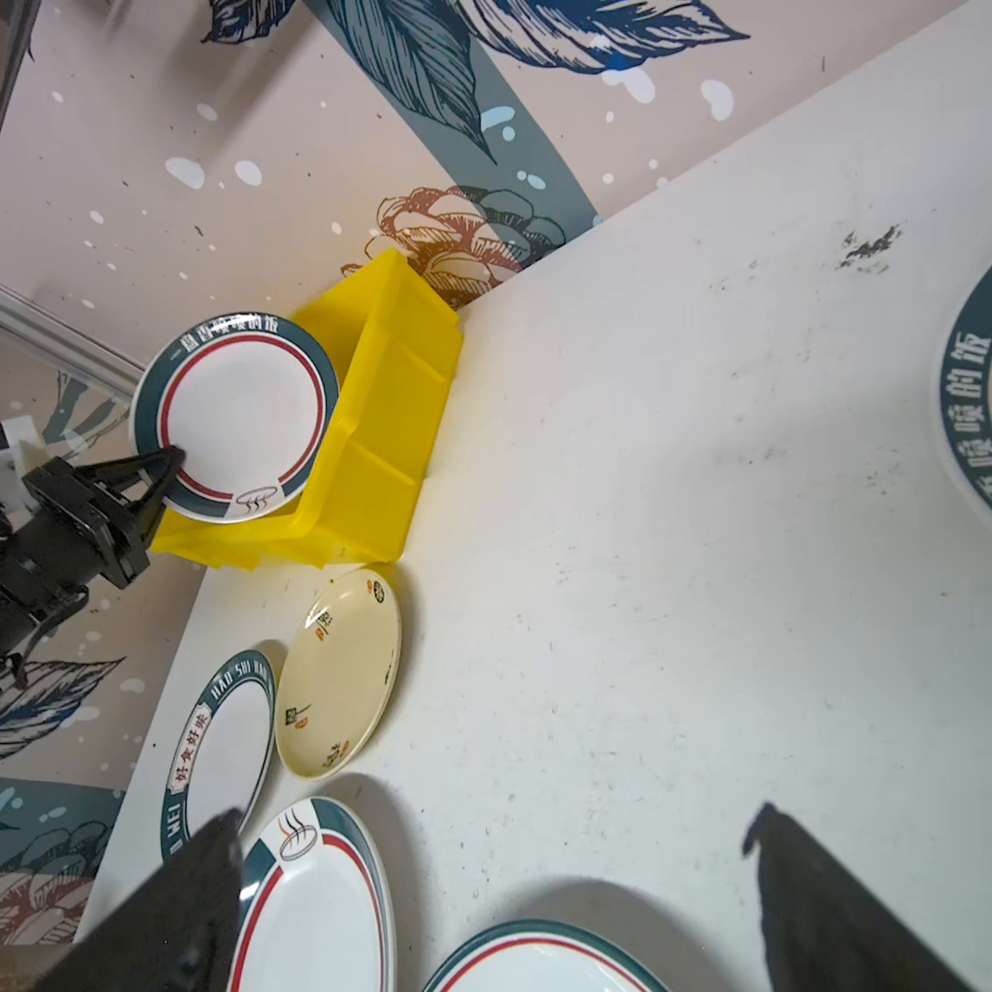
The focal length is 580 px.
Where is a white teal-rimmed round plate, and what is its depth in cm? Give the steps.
Position in the image: (235, 394)
Edge pixels: (191, 517), (267, 314)
Apparent size = sqrt((267 - 191)^2 + (517 - 314)^2) = 217 px
True size: about 17.5 cm
Depth = focal length * true size / apparent size = 580 * 17.5 / 217 = 46.8 cm
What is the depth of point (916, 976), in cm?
6.2
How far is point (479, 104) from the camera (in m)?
0.44
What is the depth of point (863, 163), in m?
0.33
